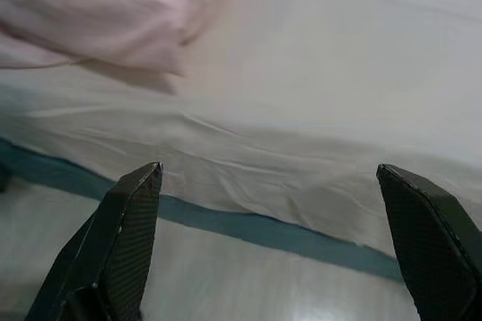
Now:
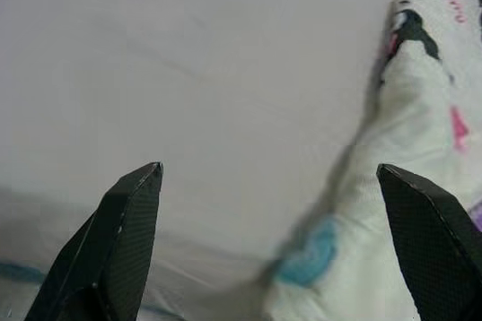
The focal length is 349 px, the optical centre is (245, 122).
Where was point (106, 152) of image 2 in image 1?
[440, 122]
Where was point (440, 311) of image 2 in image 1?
on the gripper
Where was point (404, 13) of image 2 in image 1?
out of view
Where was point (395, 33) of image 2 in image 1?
out of view
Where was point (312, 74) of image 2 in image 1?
out of view
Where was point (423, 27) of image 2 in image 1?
out of view
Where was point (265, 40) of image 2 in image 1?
out of view
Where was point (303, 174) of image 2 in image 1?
out of view
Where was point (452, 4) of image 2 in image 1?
out of view
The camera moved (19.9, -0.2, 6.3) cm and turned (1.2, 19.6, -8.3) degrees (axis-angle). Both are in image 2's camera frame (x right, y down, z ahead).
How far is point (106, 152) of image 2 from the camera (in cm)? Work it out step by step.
Same point in image 1: (440, 122)
Lens distortion: small
With the camera's turn undone = (440, 122) rotated by (-1.2, -19.6, 8.3) degrees = (302, 146)
Shift in x = 302 - 106 = 196 px
Pixels from centre = 302 - 245 = 57 px
Depth = (focal length * move right - pixels from centre * move ahead) / shift = (349 * 19.9 - 57 * 6.3) / 196 = (6945.1 - 359.1) / 196 = 6586 / 196 = 33.6 cm
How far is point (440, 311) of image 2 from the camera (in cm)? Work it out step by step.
Same point in image 1: it moves with the camera, so can't triangulate
Estimated depth: about 7.6 cm
